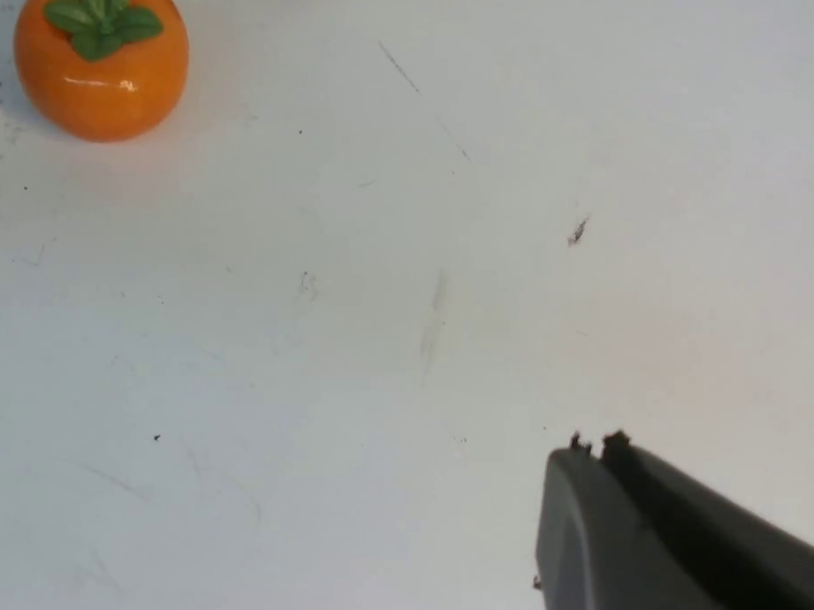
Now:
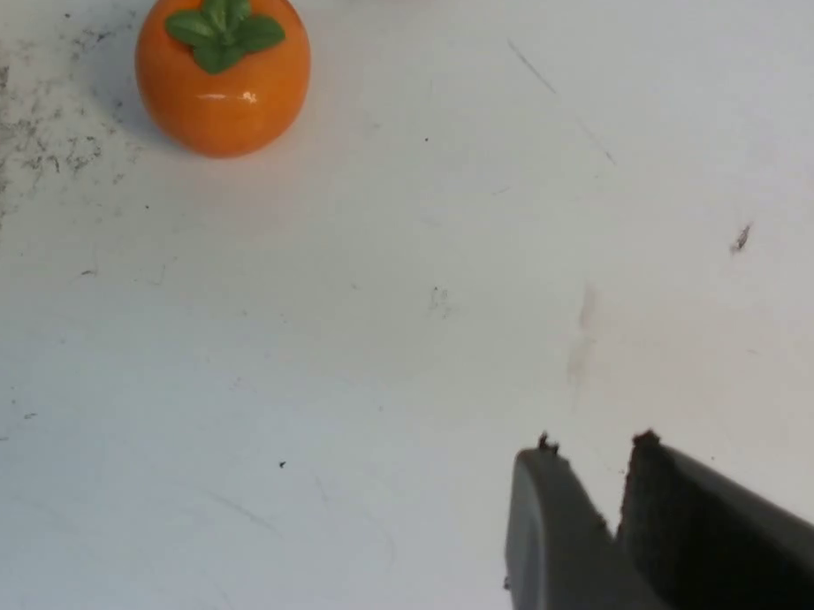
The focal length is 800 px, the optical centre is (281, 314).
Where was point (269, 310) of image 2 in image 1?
[146, 292]
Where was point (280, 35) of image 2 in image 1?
[158, 27]
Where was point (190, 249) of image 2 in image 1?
[69, 231]
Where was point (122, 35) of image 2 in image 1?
[3, 16]
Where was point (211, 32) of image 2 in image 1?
[90, 20]
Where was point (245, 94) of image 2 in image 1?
[123, 82]
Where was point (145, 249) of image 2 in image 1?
[24, 230]
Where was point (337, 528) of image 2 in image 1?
[206, 495]
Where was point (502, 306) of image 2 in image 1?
[364, 290]
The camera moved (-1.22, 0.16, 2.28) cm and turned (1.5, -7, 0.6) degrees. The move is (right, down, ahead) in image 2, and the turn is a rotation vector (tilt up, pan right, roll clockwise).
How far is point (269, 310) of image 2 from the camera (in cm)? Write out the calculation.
In image 1: (146, 292)
Lens distortion: small
Corrected for the turn = (146, 292) rotated by (-1.5, 7, -0.6) degrees = (245, 314)
Disparity in x = 245 − 269 = -24 px
Pixels from centre = 245 − 281 = -36 px
Depth = (focal length × move right − pixels from centre × move ahead) ÷ disparity = (800 × (-1.22) − (-36) × 2.28) ÷ (-24) = (-976 − (-82.08)) ÷ (-24) = -893.92 ÷ (-24) = 37.2 cm
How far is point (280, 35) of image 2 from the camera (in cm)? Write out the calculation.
In image 1: (158, 27)
Lens distortion: small
Corrected for the turn = (158, 27) rotated by (-1.5, 7, -0.6) degrees = (255, 54)
Disparity in x = 255 − 280 = -25 px
Pixels from centre = 255 − 281 = -26 px
Depth = (focal length × move right − pixels from centre × move ahead) ÷ disparity = (800 × (-1.22) − (-26) × 2.28) ÷ (-25) = (-976 − (-59.28)) ÷ (-25) = -916.72 ÷ (-25) = 36.7 cm
